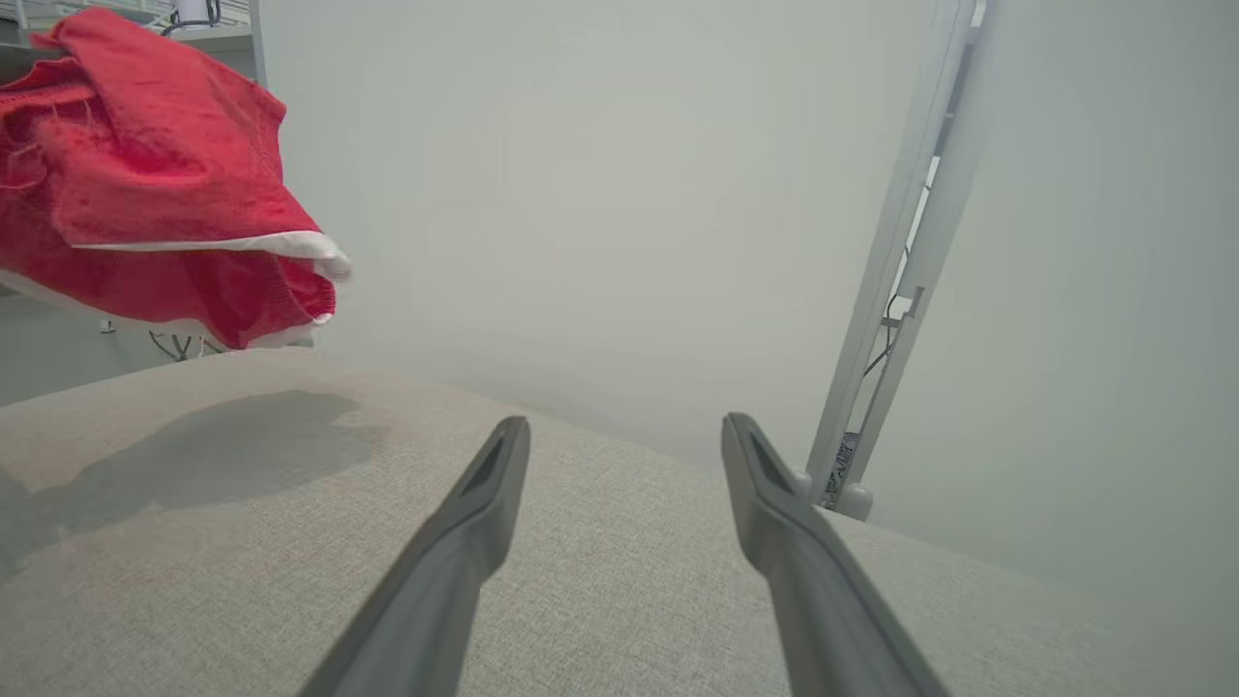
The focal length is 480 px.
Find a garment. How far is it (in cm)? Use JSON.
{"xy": [155, 184], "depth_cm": 21.1}
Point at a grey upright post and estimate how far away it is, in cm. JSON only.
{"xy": [941, 223], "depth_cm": 49.6}
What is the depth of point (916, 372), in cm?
55.2
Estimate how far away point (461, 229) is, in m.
0.73
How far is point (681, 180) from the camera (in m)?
0.58
